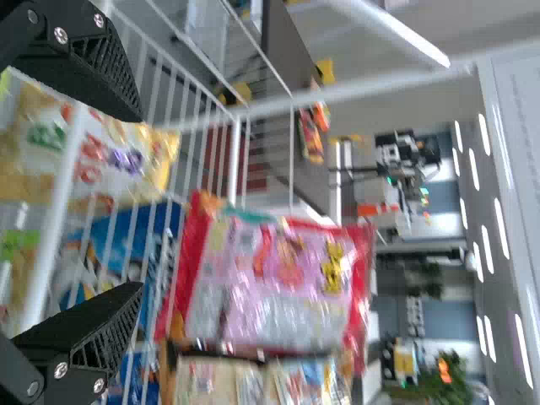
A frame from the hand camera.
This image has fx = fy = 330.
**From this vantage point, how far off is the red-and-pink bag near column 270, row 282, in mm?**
Around 367 millimeters.

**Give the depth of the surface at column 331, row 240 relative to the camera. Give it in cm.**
The surface at column 331, row 240 sits about 39.6 centimeters away.

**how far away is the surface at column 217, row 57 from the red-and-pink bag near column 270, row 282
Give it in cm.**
Best guess: 206.0 centimeters.

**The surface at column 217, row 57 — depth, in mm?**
2126 millimeters, roughly.

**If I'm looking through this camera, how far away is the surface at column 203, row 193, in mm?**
That's 391 millimeters.

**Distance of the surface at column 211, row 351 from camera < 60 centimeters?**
yes

